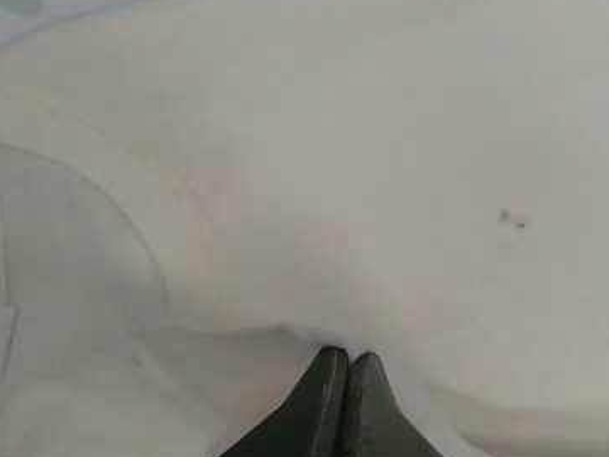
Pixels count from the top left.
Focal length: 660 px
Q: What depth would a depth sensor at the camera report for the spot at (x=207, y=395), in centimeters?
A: 29.1
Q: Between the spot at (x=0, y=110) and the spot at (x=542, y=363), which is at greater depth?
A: spot at (x=542, y=363)
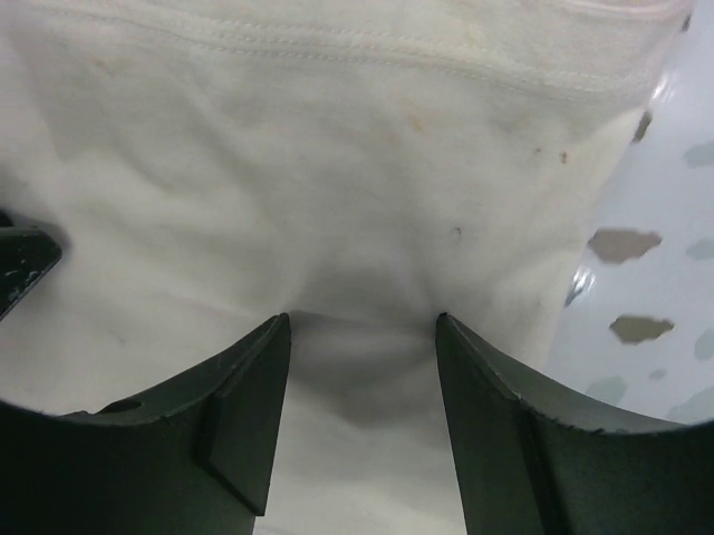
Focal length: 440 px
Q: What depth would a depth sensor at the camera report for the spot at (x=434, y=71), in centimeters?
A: 11.7
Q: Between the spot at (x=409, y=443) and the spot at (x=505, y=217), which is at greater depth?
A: spot at (x=409, y=443)
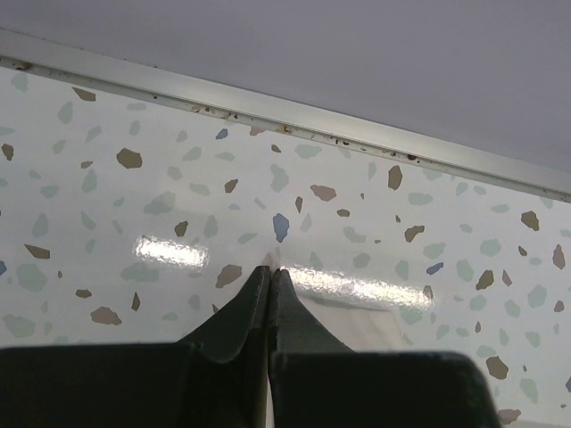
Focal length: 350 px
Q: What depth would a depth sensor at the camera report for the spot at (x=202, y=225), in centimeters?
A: 25.9
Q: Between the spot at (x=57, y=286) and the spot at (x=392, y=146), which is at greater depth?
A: spot at (x=392, y=146)
